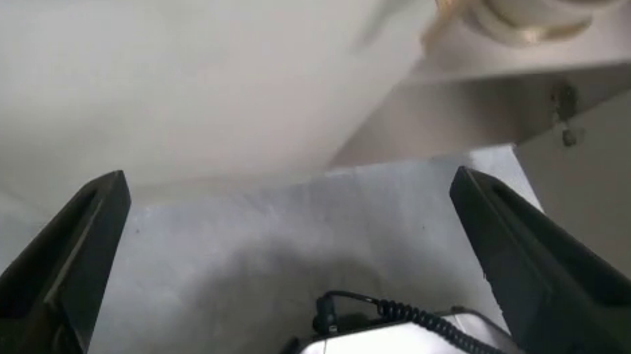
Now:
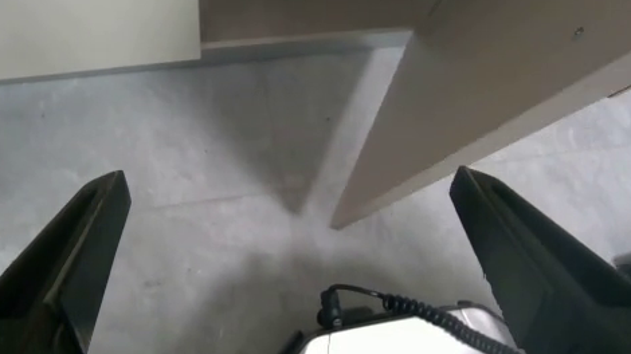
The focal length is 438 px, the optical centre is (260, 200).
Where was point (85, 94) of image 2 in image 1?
[175, 211]
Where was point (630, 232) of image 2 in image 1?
out of view
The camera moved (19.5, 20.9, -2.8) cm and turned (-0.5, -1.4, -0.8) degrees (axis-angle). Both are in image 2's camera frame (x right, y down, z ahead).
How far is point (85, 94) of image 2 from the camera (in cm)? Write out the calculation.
In image 1: (175, 211)
Lens distortion: small
Without the rotation = (175, 211) rotated by (0.5, 1.4, 0.8) degrees = (186, 206)
Parallax in y = 206 - 94 = 112 px
Pixels from centre = 206 - 200 = 6 px
Depth = (focal length × move down - pixels from centre × move ahead) / parallax = (438 × 20.9 - 6 × (-2.8)) / 112 = (9154.2 - (-16.8)) / 112 = 9171 / 112 = 81.9 cm
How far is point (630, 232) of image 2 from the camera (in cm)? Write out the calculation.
In image 1: out of view, so can't triangulate
Depth ≈ 87.7 cm
